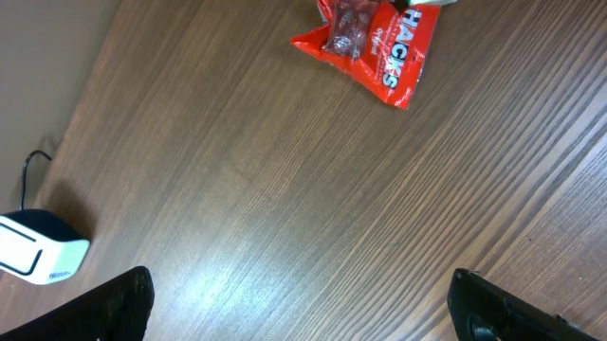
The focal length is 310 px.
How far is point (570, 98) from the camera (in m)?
0.336
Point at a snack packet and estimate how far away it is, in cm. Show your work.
Pixel: (372, 42)
Endpoints: (322, 26), (424, 58)
Size in the image = sqrt((424 - 322)^2 + (58 - 26)^2) = 107 px
Actual size ≈ 12.4 cm
Distance from the camera = focal length * actual size / size in the image = 310 * 12.4 / 107 = 35.9 cm
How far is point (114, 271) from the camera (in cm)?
52.1
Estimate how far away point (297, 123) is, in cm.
42.0
